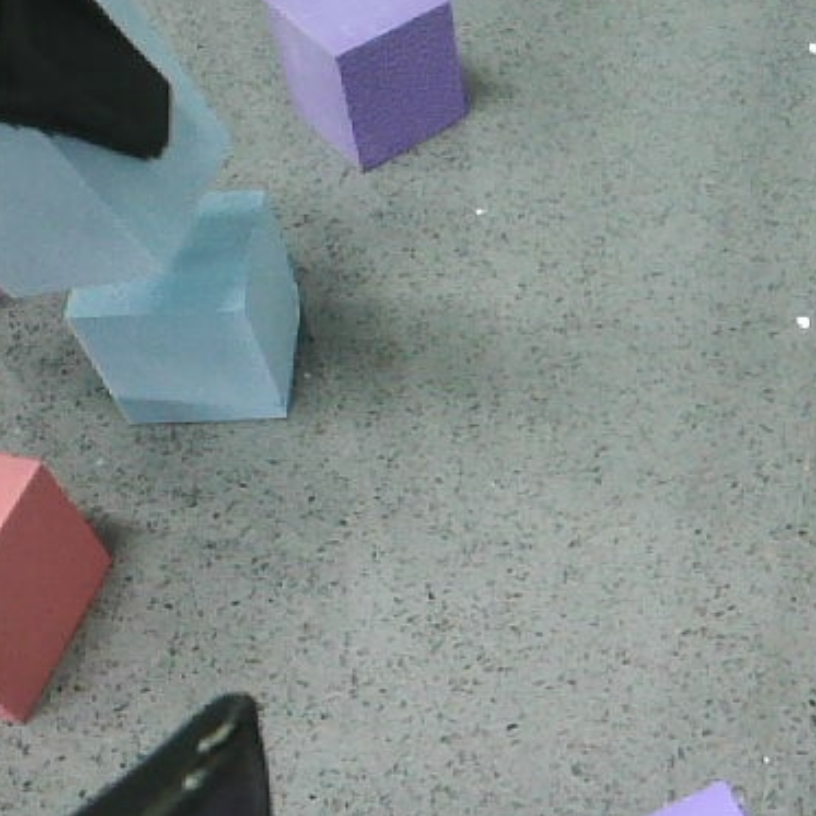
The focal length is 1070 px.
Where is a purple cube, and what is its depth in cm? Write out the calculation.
Location: (364, 33)
Endpoints: (290, 84), (454, 35)
Size in the image = √((454 − 290)² + (84 − 35)²) = 171 px
Actual size ≈ 7.8 cm
Distance from the camera = focal length × actual size / size in the image = 1070 × 7.8 / 171 = 48.8 cm
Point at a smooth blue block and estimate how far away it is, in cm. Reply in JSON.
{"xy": [189, 344], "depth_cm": 37.3}
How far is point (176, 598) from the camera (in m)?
0.37
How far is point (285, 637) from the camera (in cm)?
35.7
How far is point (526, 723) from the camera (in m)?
0.34
